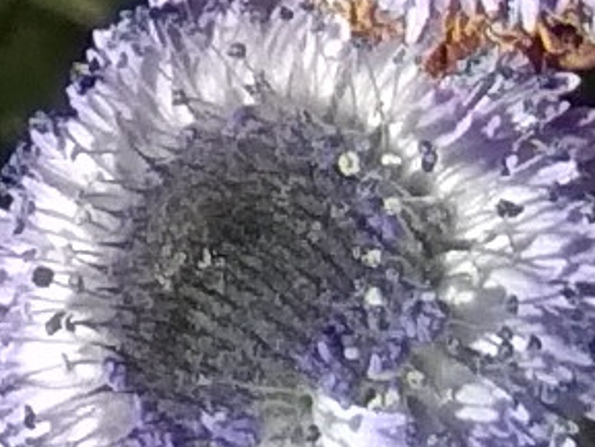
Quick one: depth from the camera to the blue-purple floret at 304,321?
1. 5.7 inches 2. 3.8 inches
2

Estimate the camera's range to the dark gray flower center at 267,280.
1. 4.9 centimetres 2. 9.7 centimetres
2

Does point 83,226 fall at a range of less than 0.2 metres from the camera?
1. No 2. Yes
2

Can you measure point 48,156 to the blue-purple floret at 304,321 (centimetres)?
1.1 centimetres

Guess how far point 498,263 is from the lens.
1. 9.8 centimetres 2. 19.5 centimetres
1

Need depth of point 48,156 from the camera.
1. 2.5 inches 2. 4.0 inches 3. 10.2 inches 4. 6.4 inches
2

